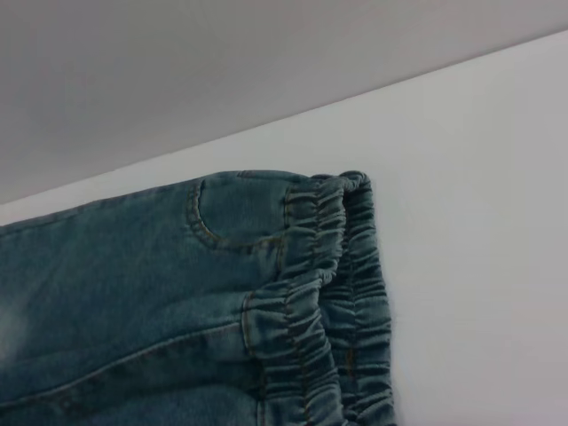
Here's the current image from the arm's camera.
- How far does the camera sit from pixel column 303, row 51? Give it in inches. Format: JSON
- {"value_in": 15.0}
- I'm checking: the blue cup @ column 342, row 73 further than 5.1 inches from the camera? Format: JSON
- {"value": null}
- What's the camera depth reading for pixel column 343, row 71? Give it in inches. Format: JSON
- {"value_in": 15.6}
- Distance of pixel column 512, row 202 relative to the gathered waistband @ column 328, row 294? Give it in inches. Format: JSON
- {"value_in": 4.6}
